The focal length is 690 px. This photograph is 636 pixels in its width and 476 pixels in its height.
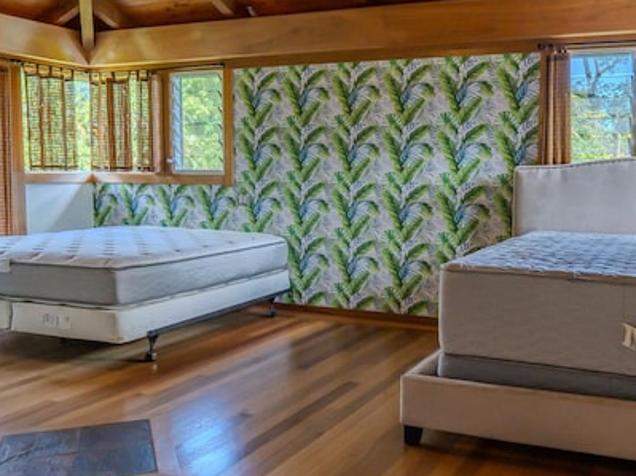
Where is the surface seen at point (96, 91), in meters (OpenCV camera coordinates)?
(-2.02, -1.35, 6.64)

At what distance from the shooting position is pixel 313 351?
452 cm

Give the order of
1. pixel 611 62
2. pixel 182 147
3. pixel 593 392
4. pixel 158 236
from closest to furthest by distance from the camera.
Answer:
pixel 593 392 < pixel 611 62 < pixel 158 236 < pixel 182 147

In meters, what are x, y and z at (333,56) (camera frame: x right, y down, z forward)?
(0.13, -1.42, 5.47)

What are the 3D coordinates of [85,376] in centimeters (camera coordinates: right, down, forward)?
(-130, 78, 404)

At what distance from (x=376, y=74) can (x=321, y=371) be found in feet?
7.96

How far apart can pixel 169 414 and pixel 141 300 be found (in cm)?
105

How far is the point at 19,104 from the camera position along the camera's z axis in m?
6.04

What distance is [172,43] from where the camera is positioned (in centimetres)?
604

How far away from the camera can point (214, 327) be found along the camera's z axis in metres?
5.25

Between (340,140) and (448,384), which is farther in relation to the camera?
(340,140)

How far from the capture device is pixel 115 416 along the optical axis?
336cm

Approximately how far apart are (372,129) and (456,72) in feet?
2.57

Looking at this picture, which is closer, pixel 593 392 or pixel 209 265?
pixel 593 392

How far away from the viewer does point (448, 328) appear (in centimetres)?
285

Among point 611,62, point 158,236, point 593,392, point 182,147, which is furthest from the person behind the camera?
point 182,147

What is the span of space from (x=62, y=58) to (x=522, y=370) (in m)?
5.04

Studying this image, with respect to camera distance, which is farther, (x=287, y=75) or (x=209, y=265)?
(x=287, y=75)

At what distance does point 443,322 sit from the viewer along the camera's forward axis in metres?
2.86

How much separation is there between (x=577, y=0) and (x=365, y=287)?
8.42 feet

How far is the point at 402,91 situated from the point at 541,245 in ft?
6.81

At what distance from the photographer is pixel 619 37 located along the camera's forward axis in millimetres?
4398

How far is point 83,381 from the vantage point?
3.94m
